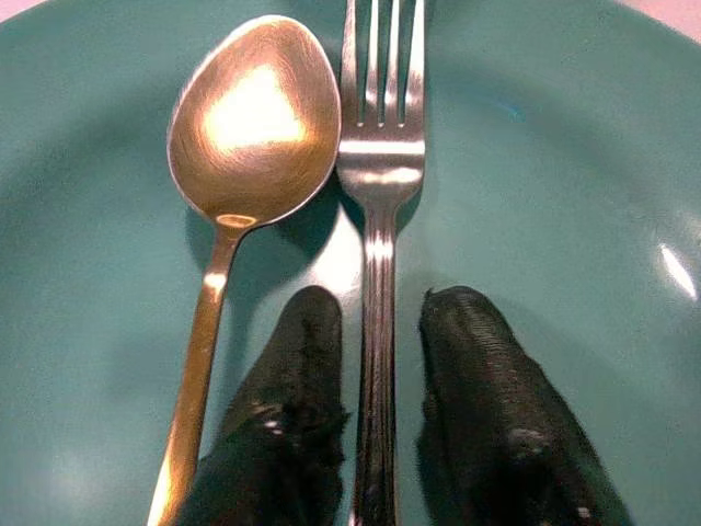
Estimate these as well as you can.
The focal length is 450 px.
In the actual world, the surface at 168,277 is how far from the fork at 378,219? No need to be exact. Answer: Roughly 0.05 m in a straight line.
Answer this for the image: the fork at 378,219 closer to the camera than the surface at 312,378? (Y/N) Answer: N
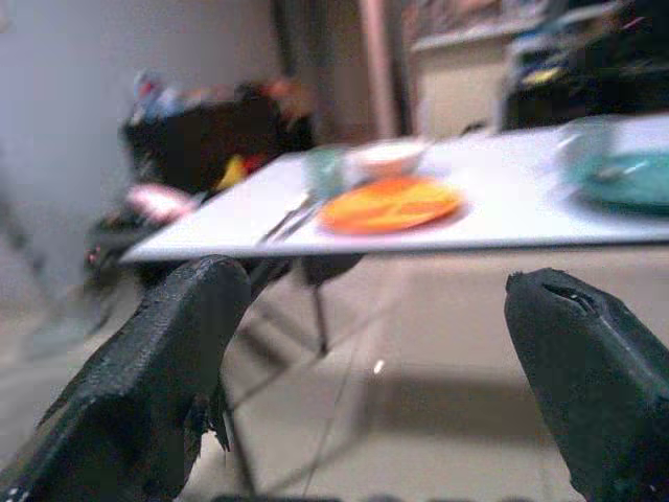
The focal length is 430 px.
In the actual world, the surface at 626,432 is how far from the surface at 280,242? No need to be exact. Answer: Roughly 0.57 m in a straight line.
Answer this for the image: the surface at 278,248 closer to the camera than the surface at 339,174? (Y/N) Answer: Y
